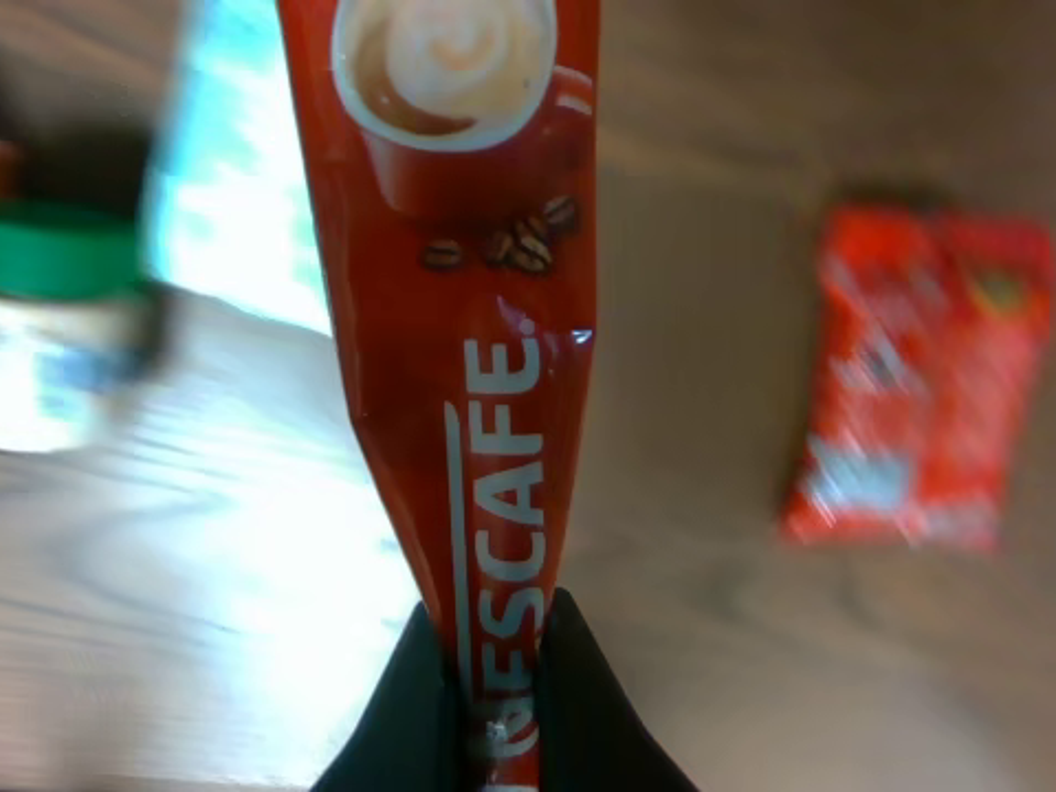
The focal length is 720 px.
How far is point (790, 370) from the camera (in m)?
0.341
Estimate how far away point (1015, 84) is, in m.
0.302
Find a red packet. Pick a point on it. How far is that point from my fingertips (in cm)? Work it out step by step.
Where the fingertips would meet: pixel (478, 654), depth: about 9.5 cm
Red packet: pixel (938, 284), depth: about 30.4 cm
Forward = object depth - fingertip depth = 30.4 - 9.5 = 20.9 cm
Right of the fingertips: about 19.7 cm
Down from the fingertips: about -8.1 cm
Straight-line distance = sqrt(forward^2 + right^2 + down^2) = sqrt(20.9^2 + 19.7^2 + (-8.1)^2) = 29.8 cm
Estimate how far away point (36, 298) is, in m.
0.242
